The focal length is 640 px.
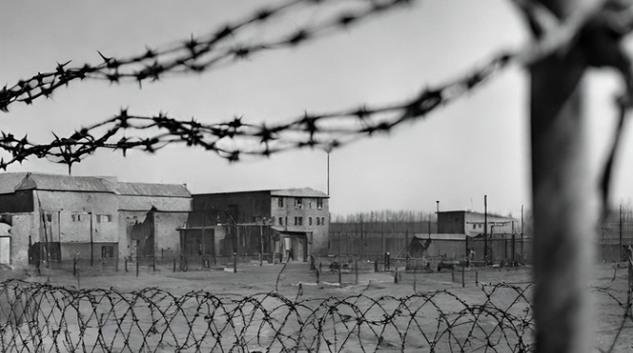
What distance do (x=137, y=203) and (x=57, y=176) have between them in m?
8.60

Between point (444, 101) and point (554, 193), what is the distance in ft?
2.37

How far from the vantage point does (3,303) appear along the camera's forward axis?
1796 cm

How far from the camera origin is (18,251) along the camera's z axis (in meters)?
45.7

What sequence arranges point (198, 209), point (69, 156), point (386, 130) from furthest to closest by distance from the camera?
point (198, 209) > point (69, 156) > point (386, 130)

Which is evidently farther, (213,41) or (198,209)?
(198,209)

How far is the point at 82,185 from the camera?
5689cm

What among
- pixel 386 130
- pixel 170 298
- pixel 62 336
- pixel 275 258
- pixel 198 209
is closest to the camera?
pixel 386 130

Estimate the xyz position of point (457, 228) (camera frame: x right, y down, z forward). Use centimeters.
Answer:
(1368, 508, 6221)

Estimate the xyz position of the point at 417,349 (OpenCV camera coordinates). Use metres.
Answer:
(2.24, 3.86, 14.27)

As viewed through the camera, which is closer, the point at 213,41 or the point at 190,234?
the point at 213,41

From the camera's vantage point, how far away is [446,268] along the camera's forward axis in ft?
125

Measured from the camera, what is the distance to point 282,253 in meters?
51.8

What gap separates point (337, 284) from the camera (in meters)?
28.9

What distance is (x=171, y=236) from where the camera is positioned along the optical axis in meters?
61.3

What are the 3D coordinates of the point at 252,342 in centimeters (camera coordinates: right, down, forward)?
(-152, 393, 1524)

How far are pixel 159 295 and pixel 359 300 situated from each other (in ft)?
25.2

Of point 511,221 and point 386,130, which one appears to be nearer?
point 386,130

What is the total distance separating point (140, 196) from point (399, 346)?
172ft

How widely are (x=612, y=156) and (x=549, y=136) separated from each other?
0.38ft

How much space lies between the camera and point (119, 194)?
62.5 metres

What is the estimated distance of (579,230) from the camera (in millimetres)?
1174

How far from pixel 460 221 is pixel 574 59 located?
2466 inches
